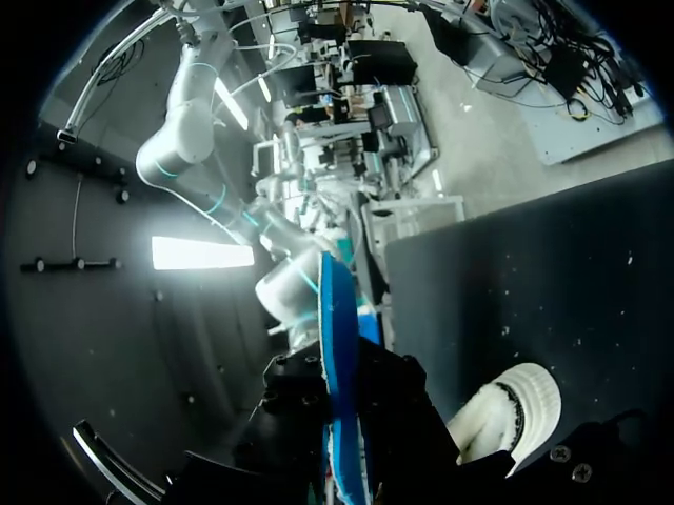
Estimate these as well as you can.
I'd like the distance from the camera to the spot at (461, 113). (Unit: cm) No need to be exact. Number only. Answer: 102
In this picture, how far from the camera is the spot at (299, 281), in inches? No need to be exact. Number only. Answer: 15
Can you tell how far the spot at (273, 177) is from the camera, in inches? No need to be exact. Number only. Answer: 54
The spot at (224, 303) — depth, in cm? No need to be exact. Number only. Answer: 348
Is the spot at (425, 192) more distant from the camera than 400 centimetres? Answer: No.
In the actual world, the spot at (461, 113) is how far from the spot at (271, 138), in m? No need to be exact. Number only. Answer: 4.93
